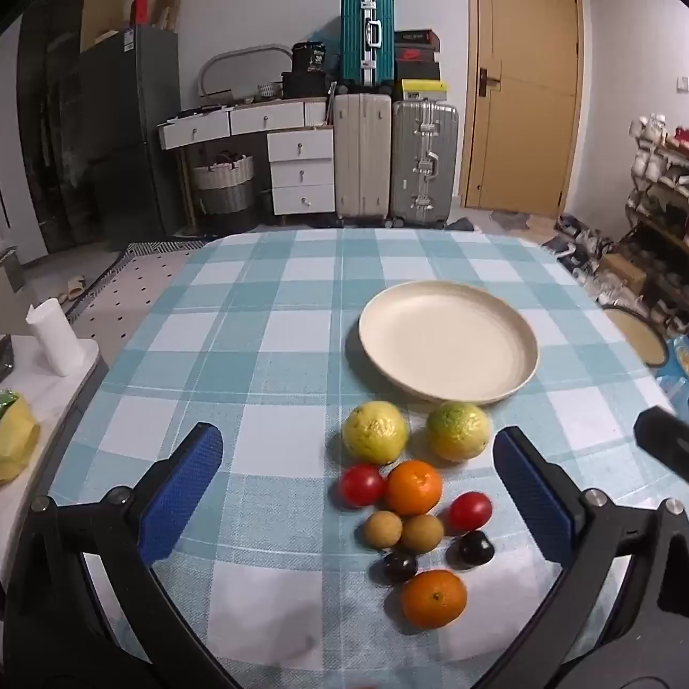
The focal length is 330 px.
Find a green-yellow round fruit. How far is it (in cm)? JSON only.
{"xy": [373, 429], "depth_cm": 22.0}
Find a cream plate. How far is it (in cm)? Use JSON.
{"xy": [444, 341], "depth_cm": 35.6}
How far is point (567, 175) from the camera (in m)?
1.932
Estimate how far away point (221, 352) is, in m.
0.345
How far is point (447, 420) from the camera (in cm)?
22.7
